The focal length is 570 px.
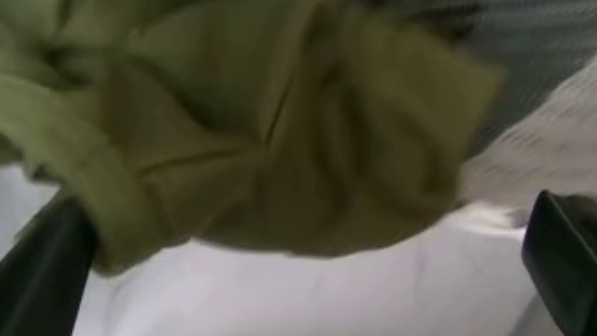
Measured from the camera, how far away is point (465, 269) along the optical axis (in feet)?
2.81

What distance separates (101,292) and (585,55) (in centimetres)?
52.4

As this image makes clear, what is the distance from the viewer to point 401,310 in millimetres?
814

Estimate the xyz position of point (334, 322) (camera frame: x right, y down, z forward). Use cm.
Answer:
(4.9, 21.1, 76.6)

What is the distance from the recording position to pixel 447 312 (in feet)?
2.80

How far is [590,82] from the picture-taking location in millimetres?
433

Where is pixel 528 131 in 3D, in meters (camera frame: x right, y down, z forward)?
(0.162, -0.025, 0.413)

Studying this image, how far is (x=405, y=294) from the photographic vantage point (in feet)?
2.66

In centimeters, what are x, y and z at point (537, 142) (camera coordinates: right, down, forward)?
(16.0, -1.7, 39.4)

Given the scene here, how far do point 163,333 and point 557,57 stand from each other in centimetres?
50.2

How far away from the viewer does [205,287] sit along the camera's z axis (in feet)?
2.22

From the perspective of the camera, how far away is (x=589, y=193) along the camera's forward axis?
306 millimetres

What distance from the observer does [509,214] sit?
27.8cm

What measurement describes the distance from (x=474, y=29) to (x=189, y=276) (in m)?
0.41

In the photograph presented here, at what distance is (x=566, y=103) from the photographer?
16.67 inches
